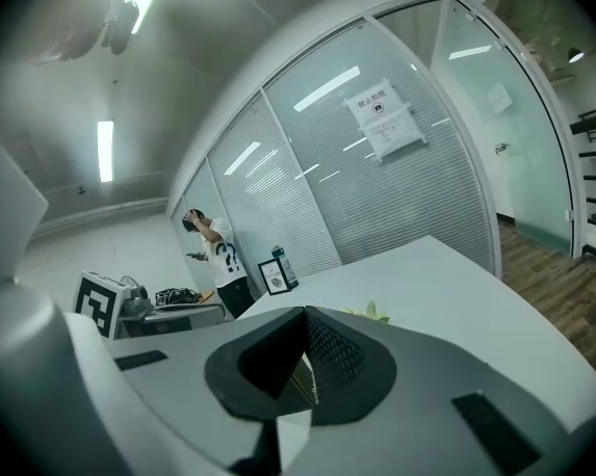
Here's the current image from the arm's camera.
Of the spot at pixel (269, 211) and the spot at pixel (358, 164), which one is farther from the camera?
the spot at pixel (269, 211)
Of the spot at pixel (353, 201) and the spot at pixel (208, 206), which one is farther from the camera?
the spot at pixel (208, 206)
Of the spot at pixel (179, 246) and the spot at pixel (355, 121), which one is farther from the camera?
the spot at pixel (179, 246)
Give me the range from the camera to the spot at pixel (419, 102). Give it in cm. Round it.
about 60 cm
In the actual world, the spot at pixel (353, 201) is how far from the spot at pixel (208, 206)? Give it in cm. Round it.
about 188 cm
What's the spatial distance between the spot at pixel (358, 164) and the spot at pixel (179, 246)? Give it in cm. Round it.
about 382 cm
